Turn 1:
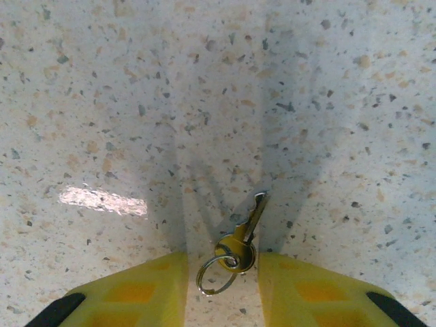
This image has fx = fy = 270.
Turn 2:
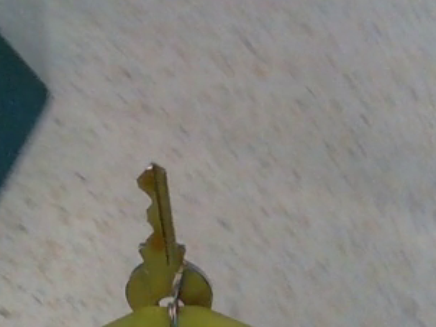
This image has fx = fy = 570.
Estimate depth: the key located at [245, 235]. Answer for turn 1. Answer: 8.8 centimetres.
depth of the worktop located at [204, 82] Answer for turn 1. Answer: 7.5 centimetres.
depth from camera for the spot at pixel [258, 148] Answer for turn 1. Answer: 8.0 centimetres.
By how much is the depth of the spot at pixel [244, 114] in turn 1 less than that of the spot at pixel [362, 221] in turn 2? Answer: 15.2 centimetres.
